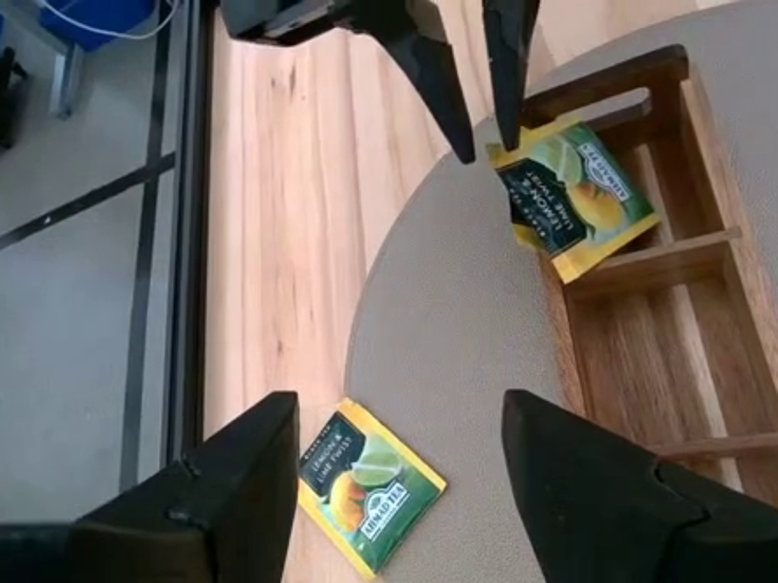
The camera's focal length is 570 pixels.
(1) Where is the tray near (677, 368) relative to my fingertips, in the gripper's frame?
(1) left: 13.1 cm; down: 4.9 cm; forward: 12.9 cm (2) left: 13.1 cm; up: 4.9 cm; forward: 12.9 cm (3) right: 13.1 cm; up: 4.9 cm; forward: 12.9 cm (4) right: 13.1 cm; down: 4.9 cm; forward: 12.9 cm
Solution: 4
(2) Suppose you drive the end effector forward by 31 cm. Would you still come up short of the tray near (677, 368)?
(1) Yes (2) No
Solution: 2
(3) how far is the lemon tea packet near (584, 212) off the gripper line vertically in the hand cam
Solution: Up: 1.6 cm
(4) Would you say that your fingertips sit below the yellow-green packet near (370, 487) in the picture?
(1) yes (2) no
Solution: 2
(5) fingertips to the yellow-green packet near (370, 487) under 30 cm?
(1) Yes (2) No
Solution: 1
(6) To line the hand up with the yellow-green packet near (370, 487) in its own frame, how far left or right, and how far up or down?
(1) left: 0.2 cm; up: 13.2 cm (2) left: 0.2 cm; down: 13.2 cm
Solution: 2
